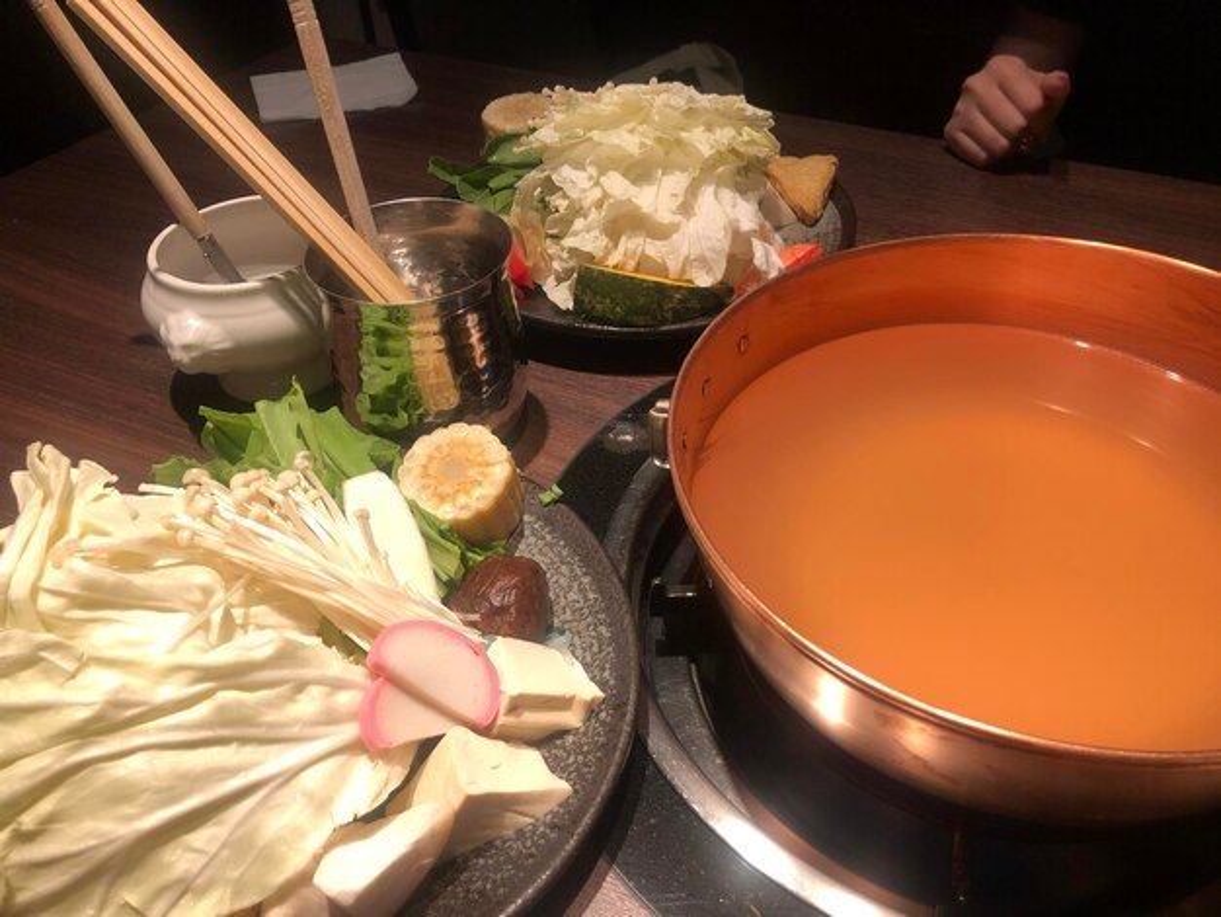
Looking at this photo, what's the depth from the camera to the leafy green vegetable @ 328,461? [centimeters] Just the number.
52.0
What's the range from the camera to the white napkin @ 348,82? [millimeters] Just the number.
872
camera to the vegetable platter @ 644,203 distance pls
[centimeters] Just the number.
66.7
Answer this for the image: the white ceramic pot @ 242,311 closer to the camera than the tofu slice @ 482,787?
nope
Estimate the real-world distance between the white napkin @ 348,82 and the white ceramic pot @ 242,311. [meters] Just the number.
0.380
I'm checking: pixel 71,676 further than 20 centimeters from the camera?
yep
